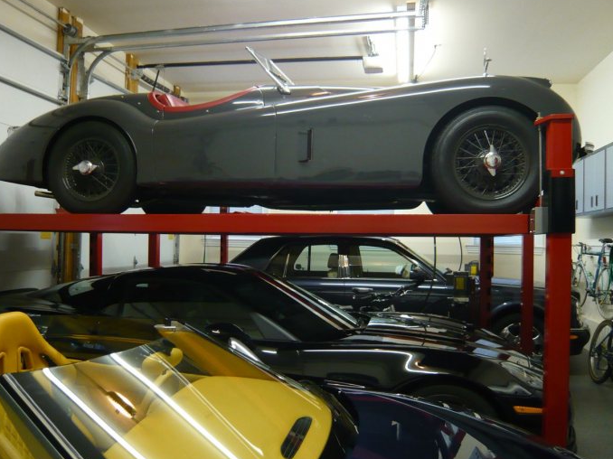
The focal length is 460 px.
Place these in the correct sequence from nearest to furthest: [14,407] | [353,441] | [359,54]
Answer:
[14,407] → [353,441] → [359,54]

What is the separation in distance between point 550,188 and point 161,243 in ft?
25.4

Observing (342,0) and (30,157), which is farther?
(342,0)

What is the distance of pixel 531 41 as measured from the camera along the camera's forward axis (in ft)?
22.8

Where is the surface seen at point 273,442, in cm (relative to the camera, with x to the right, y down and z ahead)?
(-9, 61, 133)

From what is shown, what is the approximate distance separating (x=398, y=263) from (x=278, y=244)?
1.37 metres

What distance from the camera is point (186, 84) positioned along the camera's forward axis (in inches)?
372

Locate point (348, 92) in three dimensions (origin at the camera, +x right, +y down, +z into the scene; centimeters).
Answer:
(27, -90, 304)

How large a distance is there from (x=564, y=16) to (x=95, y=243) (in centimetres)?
655

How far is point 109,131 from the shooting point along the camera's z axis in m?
3.11

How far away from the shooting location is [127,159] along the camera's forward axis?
306 centimetres

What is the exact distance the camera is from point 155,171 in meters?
3.01

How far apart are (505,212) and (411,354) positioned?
0.97 metres

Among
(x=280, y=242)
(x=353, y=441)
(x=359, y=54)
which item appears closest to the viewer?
(x=353, y=441)

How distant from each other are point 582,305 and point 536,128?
6.30m

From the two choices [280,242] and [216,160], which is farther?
[280,242]

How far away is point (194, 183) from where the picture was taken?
9.84 feet

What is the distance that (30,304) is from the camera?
3.15 metres

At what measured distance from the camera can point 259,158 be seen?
2.89 meters

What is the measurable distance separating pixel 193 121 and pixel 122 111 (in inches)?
20.3

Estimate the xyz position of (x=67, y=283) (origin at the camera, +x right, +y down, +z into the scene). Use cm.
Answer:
(-188, 42, 364)

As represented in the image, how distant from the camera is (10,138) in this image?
10.8 feet
